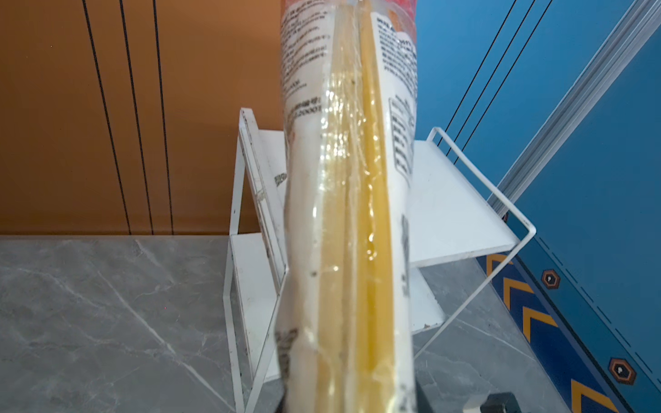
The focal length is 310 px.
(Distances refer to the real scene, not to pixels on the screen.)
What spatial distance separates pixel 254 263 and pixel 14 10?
0.392 m

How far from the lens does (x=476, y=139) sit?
0.669 m

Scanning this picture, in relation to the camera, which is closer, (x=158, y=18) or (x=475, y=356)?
(x=158, y=18)

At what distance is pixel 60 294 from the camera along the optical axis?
51.5cm

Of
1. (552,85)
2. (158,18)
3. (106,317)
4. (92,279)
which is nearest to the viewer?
(158,18)

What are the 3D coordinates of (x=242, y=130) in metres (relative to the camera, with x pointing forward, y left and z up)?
(0.343, 0.095, 0.078)

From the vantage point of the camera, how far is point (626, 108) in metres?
0.553

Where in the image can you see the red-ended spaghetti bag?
(342, 217)

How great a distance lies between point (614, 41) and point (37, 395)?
106.7cm

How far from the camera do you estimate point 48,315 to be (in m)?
0.490

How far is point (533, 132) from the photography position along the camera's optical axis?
685 millimetres

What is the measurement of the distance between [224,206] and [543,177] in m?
0.742

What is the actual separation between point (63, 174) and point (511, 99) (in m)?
0.826

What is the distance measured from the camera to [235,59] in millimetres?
461

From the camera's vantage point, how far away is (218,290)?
58.4cm

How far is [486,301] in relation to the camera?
0.732 meters

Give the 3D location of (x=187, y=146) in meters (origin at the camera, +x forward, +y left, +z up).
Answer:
(0.538, 0.240, 0.095)

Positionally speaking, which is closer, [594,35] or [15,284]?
[15,284]
